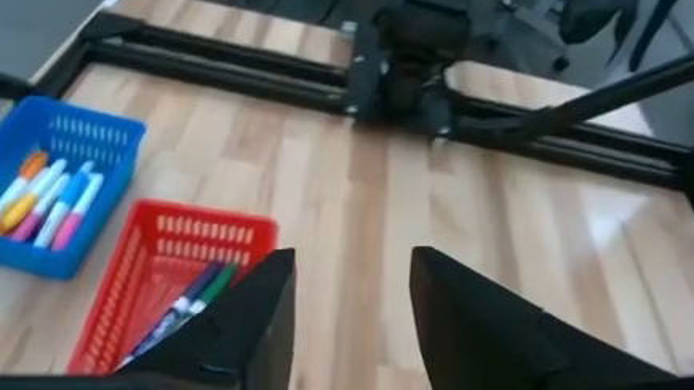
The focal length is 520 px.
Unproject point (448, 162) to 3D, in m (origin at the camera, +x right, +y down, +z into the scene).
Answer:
(0.113, -0.037, 0.590)

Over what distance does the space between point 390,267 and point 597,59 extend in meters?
2.178

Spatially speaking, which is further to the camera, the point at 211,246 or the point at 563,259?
the point at 563,259

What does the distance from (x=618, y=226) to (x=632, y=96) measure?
5.44 inches

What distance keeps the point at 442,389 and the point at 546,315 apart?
0.025 metres

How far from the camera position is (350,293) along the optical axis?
17.54 inches

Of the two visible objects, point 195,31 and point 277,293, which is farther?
point 195,31

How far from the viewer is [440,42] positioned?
0.525m

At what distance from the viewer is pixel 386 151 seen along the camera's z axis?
0.581 m

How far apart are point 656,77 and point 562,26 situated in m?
1.695

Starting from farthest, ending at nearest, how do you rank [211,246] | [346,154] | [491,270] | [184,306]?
[346,154] > [491,270] > [211,246] > [184,306]

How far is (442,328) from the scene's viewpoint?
8.9cm

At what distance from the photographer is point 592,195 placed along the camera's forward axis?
23.80 inches

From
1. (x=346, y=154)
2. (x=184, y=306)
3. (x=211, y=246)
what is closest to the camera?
(x=184, y=306)

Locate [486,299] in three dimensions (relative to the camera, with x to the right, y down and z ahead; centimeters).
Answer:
(2.1, 1.6, 8.1)

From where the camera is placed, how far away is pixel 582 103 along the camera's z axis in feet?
1.897

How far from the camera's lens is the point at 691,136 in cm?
65.6

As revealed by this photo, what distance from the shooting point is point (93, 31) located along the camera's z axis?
58.2 centimetres

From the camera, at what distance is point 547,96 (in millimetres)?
725

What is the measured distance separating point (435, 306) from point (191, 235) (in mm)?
350

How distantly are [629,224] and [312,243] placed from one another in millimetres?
357

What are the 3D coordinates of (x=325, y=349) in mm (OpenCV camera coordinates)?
(-17, 120, 406)

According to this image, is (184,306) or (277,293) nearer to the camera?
(277,293)
